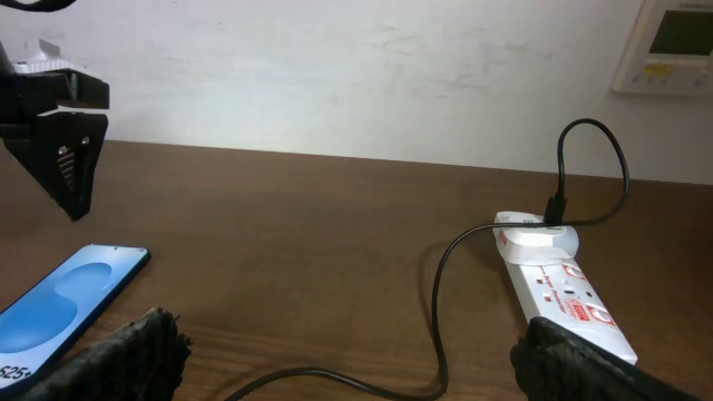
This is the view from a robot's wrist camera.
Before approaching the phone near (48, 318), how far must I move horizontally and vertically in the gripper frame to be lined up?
24.9 cm left, 13.7 cm down.
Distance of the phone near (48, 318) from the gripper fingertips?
Approx. 32.2 cm.
